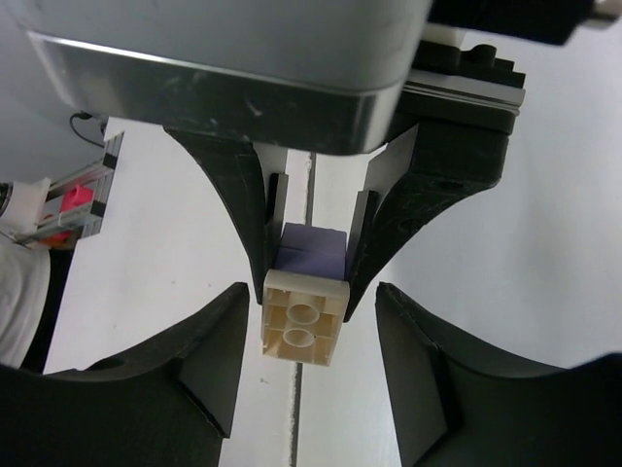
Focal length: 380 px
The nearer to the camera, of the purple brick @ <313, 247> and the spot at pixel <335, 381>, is the purple brick @ <313, 247>.
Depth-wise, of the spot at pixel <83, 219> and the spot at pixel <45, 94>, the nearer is the spot at pixel <83, 219>.
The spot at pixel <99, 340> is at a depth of 25 inches.
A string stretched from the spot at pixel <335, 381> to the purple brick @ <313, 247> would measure 9 inches.
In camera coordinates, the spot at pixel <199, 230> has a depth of 22 inches.
